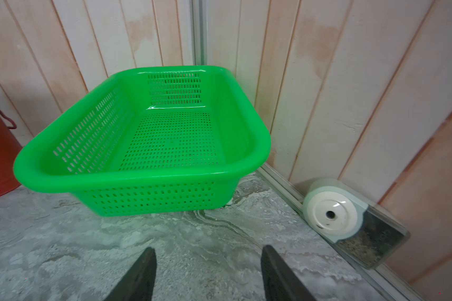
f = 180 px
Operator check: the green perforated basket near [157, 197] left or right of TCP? Left
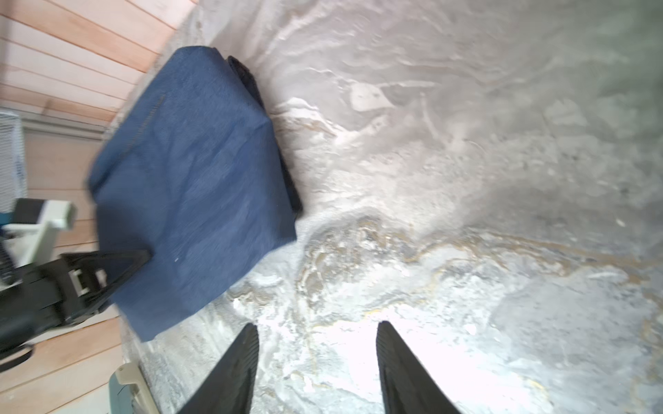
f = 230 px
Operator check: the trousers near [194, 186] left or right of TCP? Left
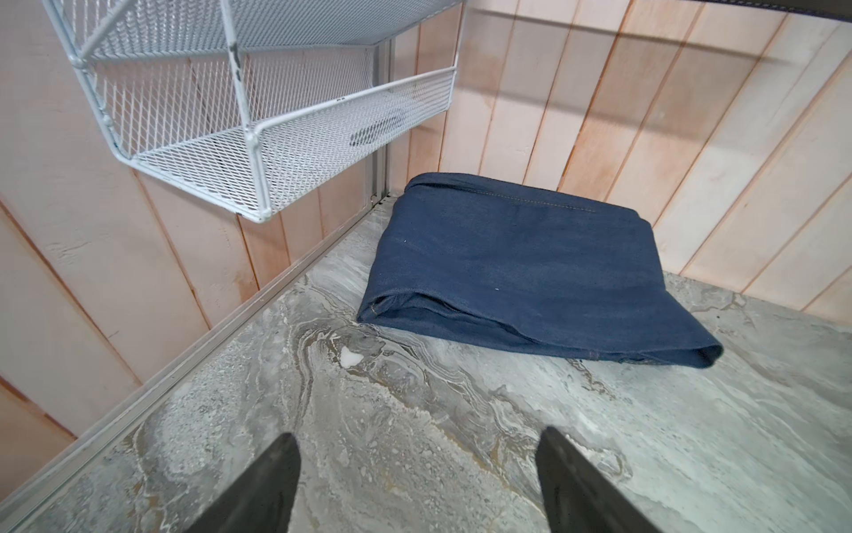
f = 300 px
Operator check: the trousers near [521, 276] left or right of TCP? Right
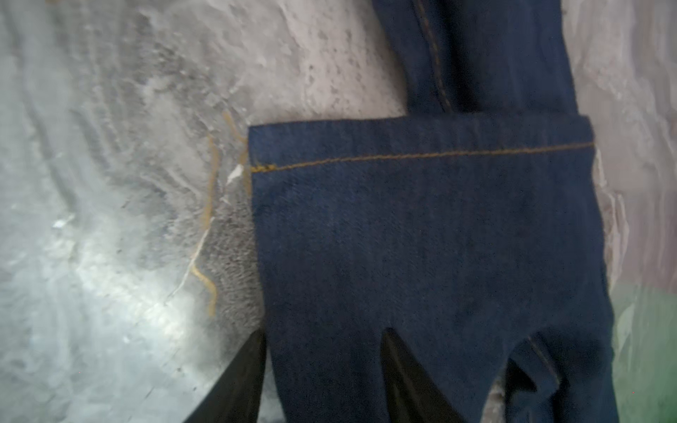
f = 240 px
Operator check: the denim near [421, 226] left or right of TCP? Right
